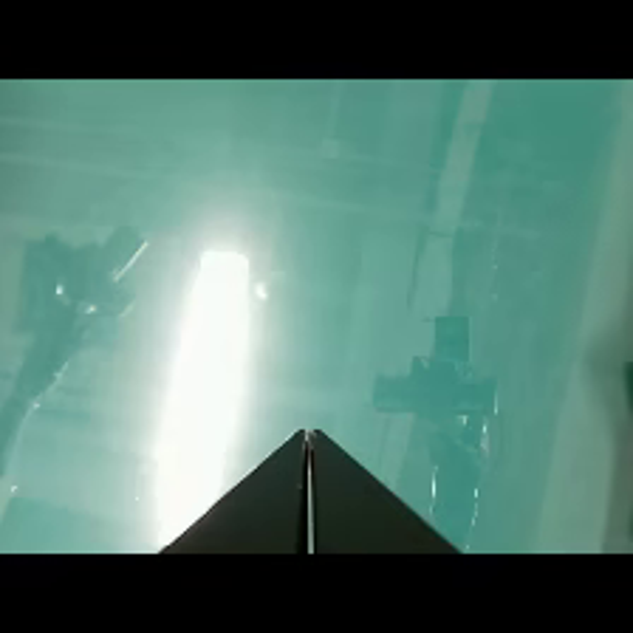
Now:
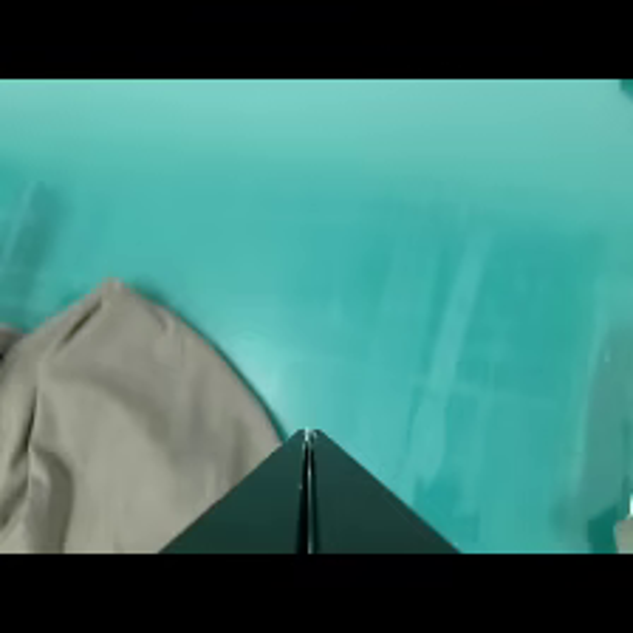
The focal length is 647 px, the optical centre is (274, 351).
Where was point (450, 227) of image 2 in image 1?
out of view
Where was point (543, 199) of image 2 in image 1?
out of view
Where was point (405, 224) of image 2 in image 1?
out of view
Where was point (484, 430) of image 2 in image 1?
[491, 263]
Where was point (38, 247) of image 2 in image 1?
out of view
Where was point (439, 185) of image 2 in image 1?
out of view
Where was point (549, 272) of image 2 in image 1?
out of view
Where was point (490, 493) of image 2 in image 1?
[497, 340]
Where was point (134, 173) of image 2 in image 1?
out of view
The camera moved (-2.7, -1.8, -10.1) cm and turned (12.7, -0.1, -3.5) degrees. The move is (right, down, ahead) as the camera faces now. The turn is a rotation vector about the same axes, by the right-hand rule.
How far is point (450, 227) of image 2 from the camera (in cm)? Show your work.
Same point in image 1: out of view, so can't triangulate
Estimated depth ≈ 53.9 cm
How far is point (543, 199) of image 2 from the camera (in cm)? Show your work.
Same point in image 1: out of view, so can't triangulate
Estimated depth ≈ 52.7 cm
